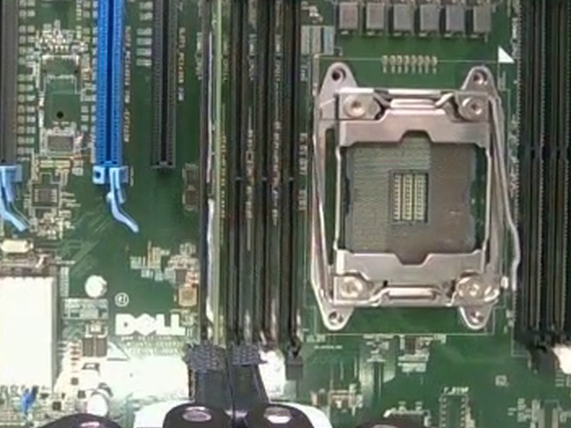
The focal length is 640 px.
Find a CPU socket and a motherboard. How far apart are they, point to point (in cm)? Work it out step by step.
CPU socket: pixel (414, 231), depth: about 24.9 cm
Motherboard: pixel (272, 82), depth: about 24.8 cm
Gap across the image: about 8.0 cm
Depth gap = 24.9 - 24.8 = 0.1 cm
Distance = sqrt(gap across the image^2 + depth gap^2) = sqrt(8.0^2 + 0.1^2) = 8.0 cm
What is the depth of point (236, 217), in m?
0.247
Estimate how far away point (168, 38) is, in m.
0.245
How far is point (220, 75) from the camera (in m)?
0.245
